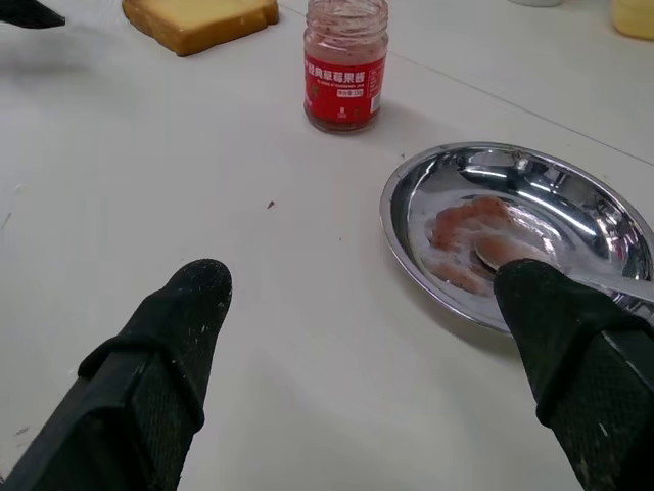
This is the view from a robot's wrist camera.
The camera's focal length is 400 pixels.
point (566,171) z-depth:
24.3 cm
line length point (183,389) to point (529,153):
25.4 cm
depth at point (66,327):
19.1 cm
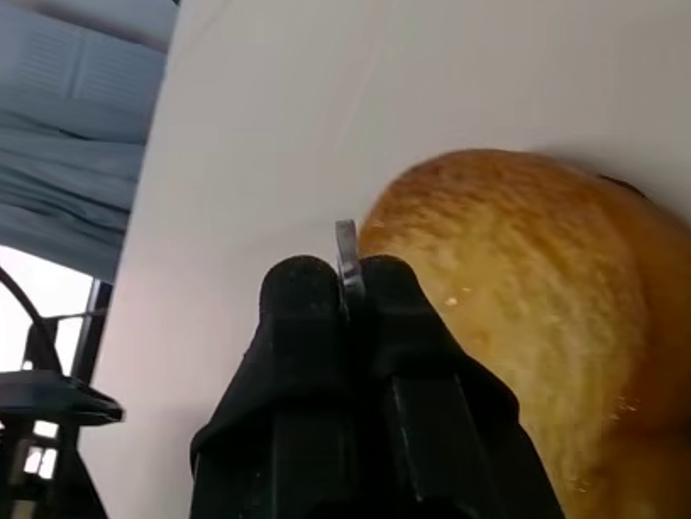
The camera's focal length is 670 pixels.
point (17,416) z-depth:
22.7 cm
line length point (569,102) to point (429,233):
4.4 cm
depth at point (287,372):
6.9 cm
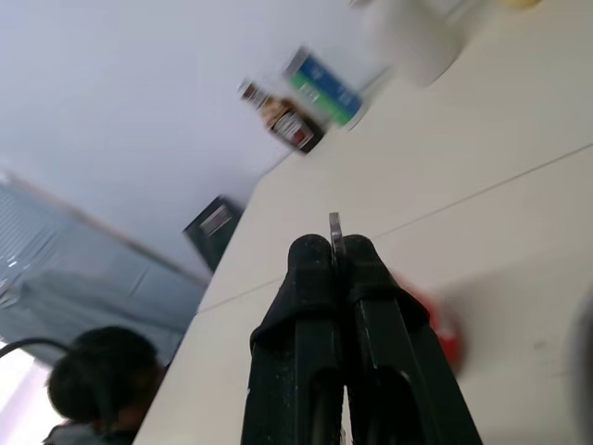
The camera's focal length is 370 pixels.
point (501,33) z-depth:
40.3 cm
line length point (351,271) to point (264,325):
2.2 cm
depth at point (512,197):
26.1 cm
